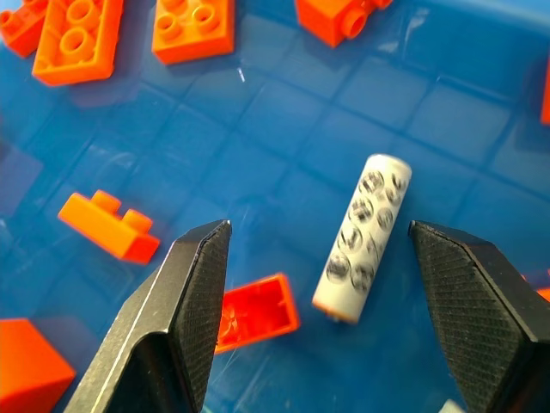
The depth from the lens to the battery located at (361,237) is 3.8 inches.
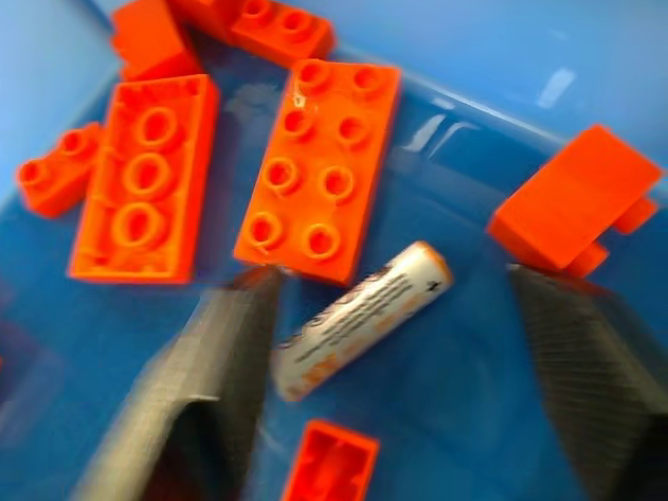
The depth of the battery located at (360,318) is 3.9 inches.
